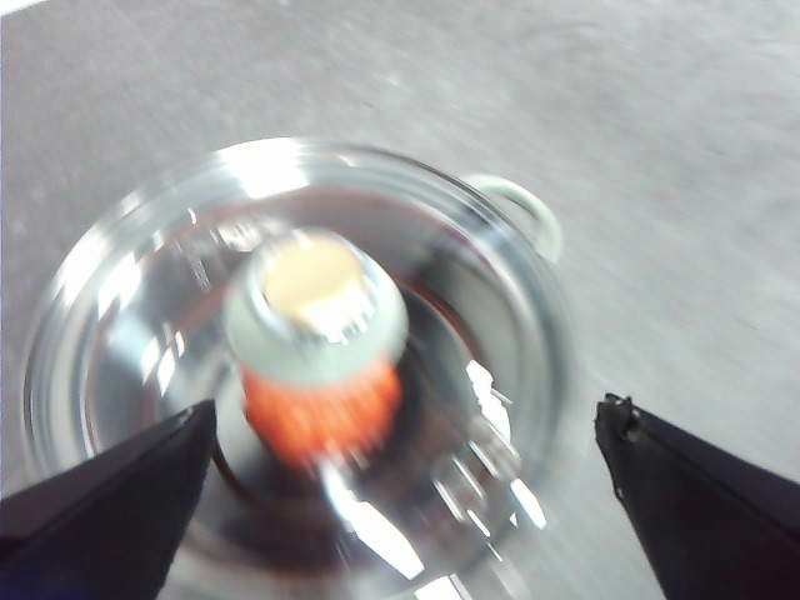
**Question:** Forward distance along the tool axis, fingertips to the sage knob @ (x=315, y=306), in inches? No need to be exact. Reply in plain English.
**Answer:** Only counting the approach direction, the sage knob @ (x=315, y=306) is forward of the fingertip plane by 3 inches.

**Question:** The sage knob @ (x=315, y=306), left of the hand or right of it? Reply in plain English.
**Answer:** For alignment with the sage knob @ (x=315, y=306), the direction of travel is left.

